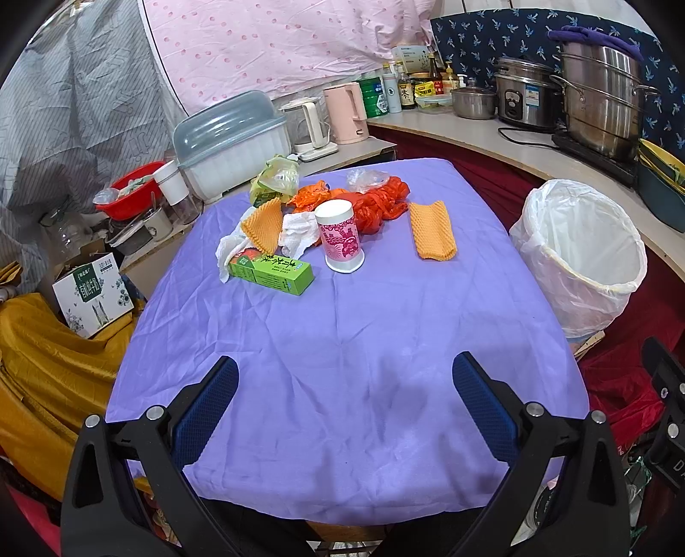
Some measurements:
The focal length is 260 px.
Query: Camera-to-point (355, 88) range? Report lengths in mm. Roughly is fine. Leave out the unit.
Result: 759
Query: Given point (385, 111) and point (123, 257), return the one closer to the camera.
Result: point (123, 257)
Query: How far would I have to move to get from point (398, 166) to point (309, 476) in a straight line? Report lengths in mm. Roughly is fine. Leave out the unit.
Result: 644
